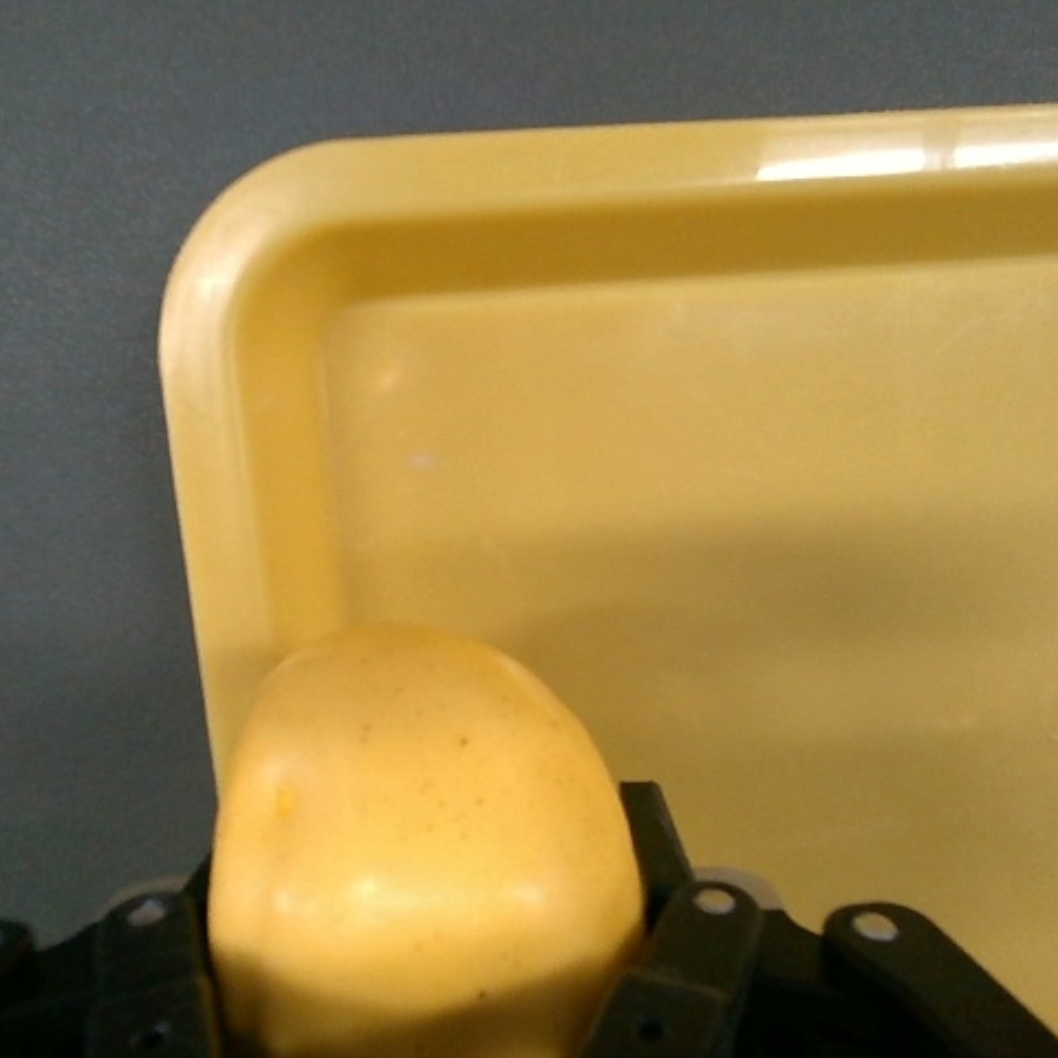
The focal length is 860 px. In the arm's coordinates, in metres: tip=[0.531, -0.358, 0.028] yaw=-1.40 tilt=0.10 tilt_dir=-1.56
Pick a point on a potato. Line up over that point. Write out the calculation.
Potato: pixel (426, 887)
Spot straight below the gripper: (455, 794)
Offset right in the picture ≈ -0.005 m
Offset up in the picture ≈ 0.027 m (measured in the arm's xy plane; from this camera angle, the point appears below the landing spot)
Picture right, in the arm's axes = (cos(yaw), sin(yaw)) = (cos(-1.40), sin(-1.40)) = (0.170, -0.985)
Picture up, in the arm's axes = (-sin(yaw), cos(yaw)) = (0.985, 0.170)
Move = offset right · picture right + offset up · picture up = -0.005 · (0.170, -0.985) + 0.027 · (0.985, 0.170) = (0.026, 0.010) m
Goal = tip + move = (0.531, -0.358) + (0.026, 0.010) = (0.557, -0.348) m
Length of the move = √(0.026² + 0.010²) = 0.028 m
Lined up to begin with (within 0.02 m)? 0.028 ≥ 0.02, so no
